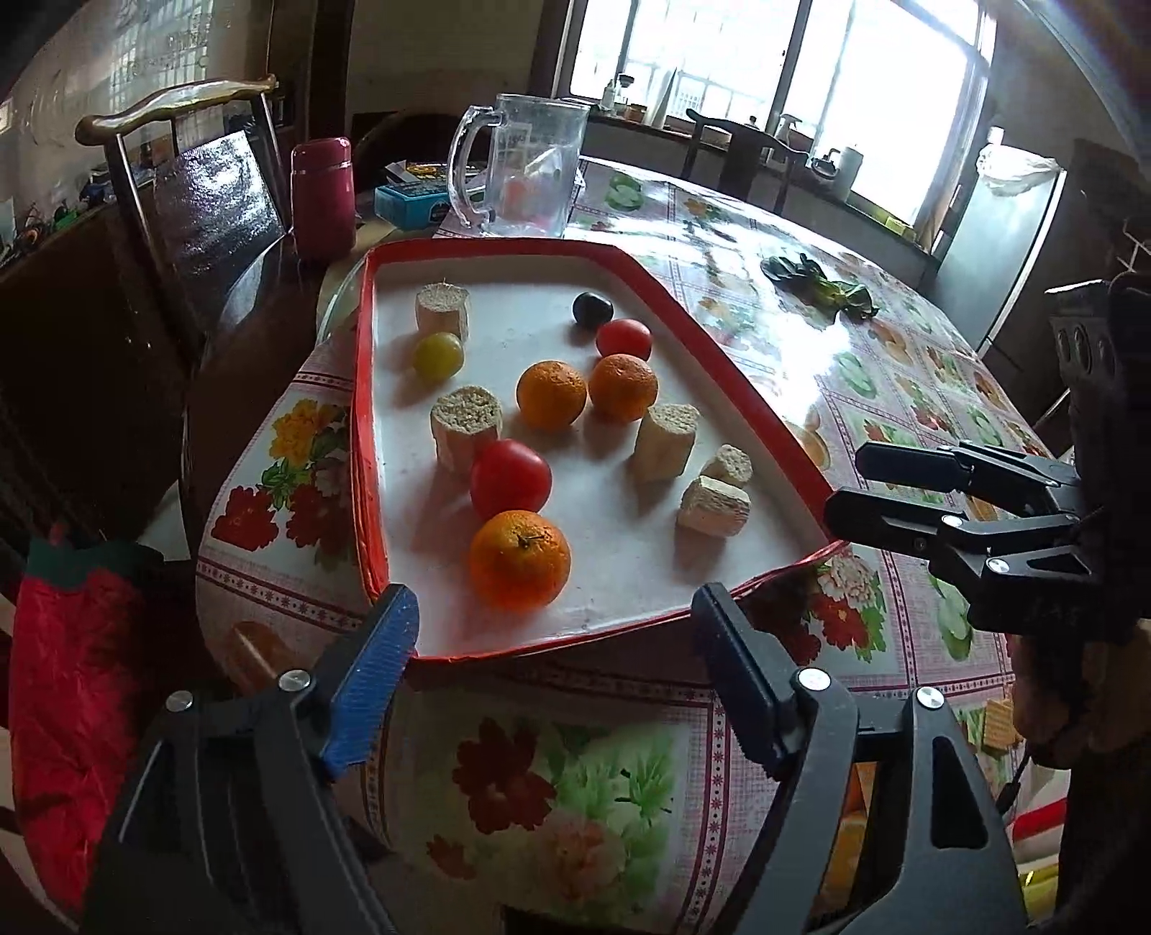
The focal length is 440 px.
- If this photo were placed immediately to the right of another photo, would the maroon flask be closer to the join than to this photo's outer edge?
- Yes
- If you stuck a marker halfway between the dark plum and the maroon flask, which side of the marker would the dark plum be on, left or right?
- Right
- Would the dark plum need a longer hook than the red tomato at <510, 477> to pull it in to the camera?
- Yes
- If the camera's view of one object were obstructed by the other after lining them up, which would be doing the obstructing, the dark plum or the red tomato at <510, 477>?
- The red tomato
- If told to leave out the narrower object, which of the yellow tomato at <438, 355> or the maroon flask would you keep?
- The maroon flask
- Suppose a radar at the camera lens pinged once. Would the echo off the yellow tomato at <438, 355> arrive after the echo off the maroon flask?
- No
